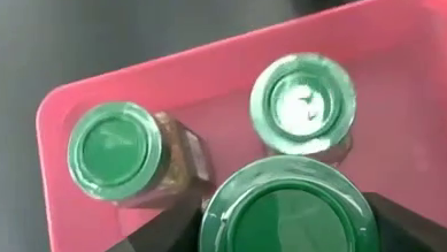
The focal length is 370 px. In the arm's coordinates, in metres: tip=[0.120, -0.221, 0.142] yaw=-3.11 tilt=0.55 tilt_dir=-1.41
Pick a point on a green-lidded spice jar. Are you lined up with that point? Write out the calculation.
Green-lidded spice jar: pixel (287, 236)
Going straight down, the gripper lands at: (284, 208)
Error right in the image ≈ 0.001 m
Error up in the image ≈ -0.008 m
Image right, in the arm's axes = (cos(yaw), sin(yaw)) = (cos(-3.11), sin(-3.11)) = (-1.000, -0.032)
Image up, in the arm's axes = (-sin(yaw), cos(yaw)) = (0.032, -1.000)
Move = error right · image right + error up · image up = 0.001 · (-1.000, -0.032) + (-0.008) · (0.032, -1.000) = (-0.001, 0.008) m
New position = tip + move = (0.120, -0.221) + (-0.001, 0.008) = (0.119, -0.213) m
Distance to move = √((-0.001)² + 0.008²) = 0.008 m
Lined up (within 0.02 m)? 0.008 < 0.02, so yes
